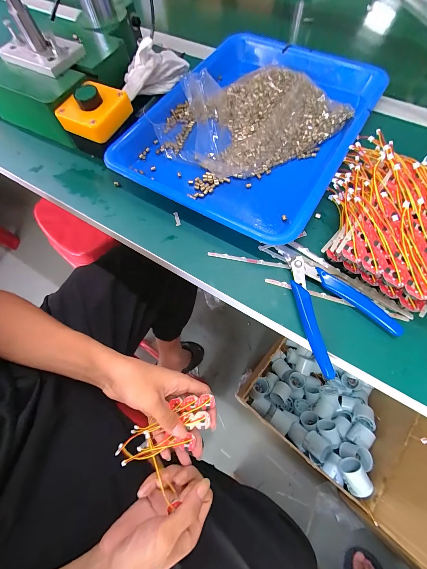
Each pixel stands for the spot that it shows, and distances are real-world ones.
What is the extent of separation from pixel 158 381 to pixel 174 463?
114mm

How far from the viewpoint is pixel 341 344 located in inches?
8.19

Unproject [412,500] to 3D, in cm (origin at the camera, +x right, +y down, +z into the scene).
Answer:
(39.2, 42.6, 45.8)

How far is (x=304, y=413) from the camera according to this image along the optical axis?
0.720 m

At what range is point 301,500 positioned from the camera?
73.6 centimetres

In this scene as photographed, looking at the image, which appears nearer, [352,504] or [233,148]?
[233,148]

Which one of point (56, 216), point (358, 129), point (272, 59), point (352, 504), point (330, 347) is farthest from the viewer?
point (352, 504)

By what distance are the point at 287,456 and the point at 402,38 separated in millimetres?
1223

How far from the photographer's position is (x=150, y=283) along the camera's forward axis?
425mm

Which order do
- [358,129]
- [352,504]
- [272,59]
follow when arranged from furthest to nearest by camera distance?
1. [352,504]
2. [272,59]
3. [358,129]

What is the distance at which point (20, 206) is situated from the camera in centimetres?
146.1

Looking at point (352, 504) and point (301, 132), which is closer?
point (301, 132)

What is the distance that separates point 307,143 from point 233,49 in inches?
8.59

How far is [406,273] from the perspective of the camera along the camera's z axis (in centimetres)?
19.8

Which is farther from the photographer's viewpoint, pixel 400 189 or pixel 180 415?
pixel 180 415

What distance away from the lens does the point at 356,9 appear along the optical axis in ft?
2.163

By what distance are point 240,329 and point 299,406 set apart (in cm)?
31.6

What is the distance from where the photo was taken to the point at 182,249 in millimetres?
254

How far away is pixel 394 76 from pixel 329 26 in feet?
0.886

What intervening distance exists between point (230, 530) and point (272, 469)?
59.2 centimetres

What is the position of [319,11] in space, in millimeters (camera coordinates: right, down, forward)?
(306, -787, 670)

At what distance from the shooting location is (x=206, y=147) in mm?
289

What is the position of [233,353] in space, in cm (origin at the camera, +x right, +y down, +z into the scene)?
(7.8, 26.4, 88.8)
